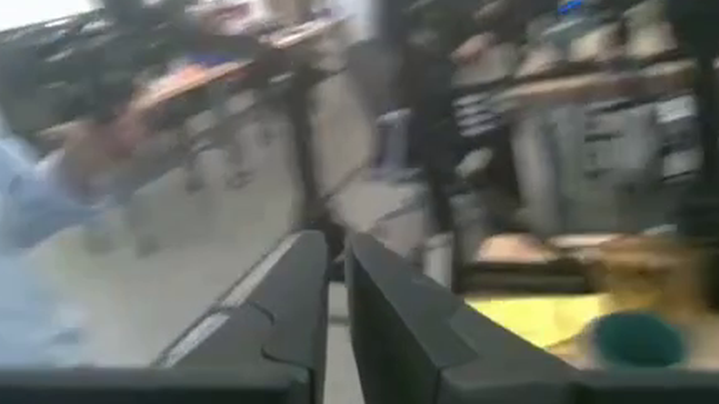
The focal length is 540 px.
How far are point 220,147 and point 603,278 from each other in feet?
9.64

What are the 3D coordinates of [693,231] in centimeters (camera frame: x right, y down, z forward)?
(43.2, 3.8, 76.4)

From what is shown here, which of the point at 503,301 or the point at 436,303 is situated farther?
the point at 503,301

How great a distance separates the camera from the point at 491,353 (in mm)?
65

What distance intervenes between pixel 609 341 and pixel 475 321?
0.56 m

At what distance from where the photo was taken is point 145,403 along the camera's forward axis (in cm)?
3.4

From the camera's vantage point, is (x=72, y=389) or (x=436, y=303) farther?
(x=436, y=303)

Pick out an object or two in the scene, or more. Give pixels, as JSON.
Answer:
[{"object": "light blue sleeve", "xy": [45, 205]}]

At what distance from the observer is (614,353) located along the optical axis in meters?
0.57

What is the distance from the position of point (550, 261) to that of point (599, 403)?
0.97 metres

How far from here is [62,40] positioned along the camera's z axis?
2925mm

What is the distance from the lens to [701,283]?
0.78 m

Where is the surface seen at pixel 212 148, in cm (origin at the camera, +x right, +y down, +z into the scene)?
(-96.6, -34.8, 343.9)

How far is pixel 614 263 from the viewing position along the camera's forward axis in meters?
0.80

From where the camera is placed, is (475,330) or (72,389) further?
(475,330)

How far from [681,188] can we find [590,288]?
20.6cm

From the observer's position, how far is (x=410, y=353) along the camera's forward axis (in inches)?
2.77

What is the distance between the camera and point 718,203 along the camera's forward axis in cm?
73.0
